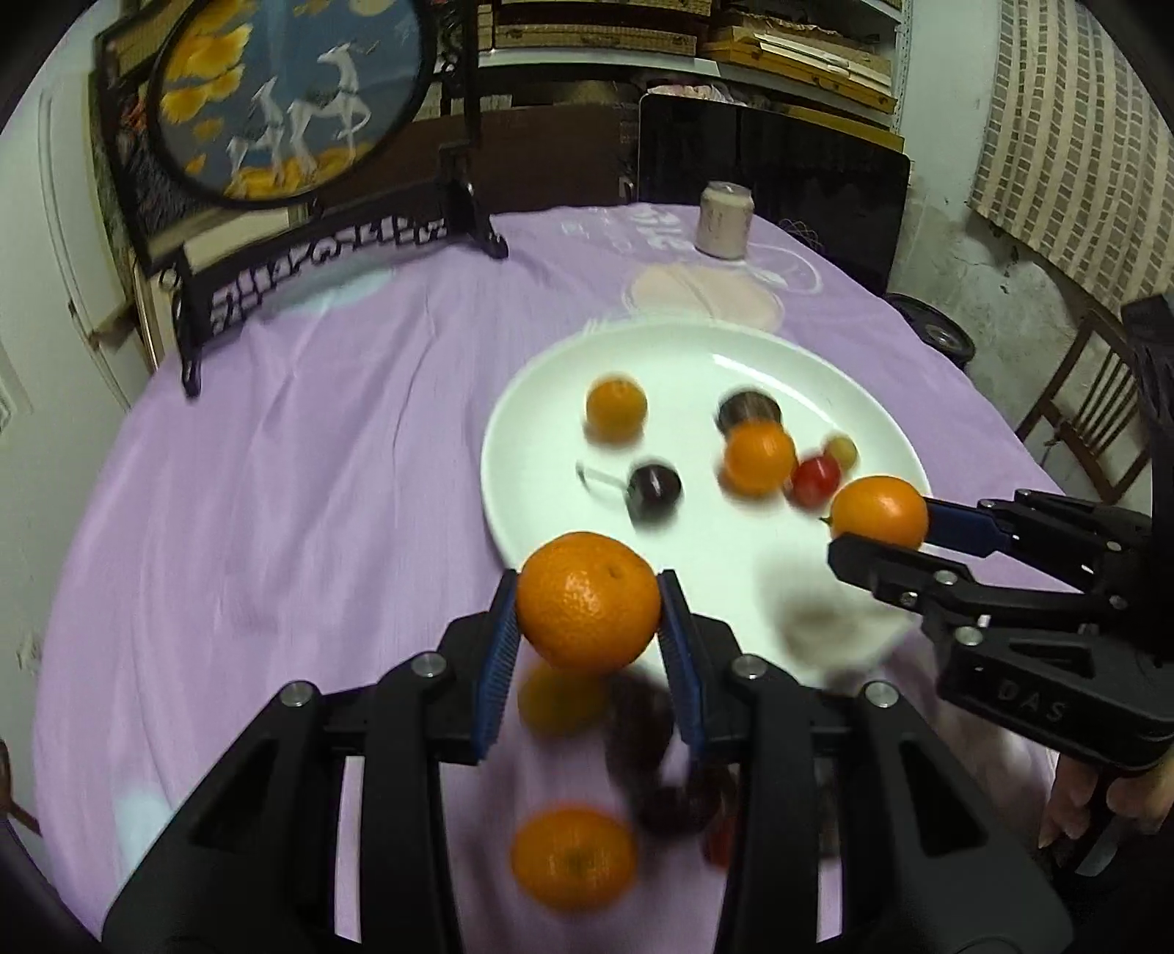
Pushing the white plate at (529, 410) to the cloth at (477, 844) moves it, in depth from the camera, closer
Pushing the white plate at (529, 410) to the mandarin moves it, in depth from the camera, closer
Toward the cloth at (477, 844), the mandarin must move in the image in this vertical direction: down.
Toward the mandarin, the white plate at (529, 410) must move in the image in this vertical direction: down.
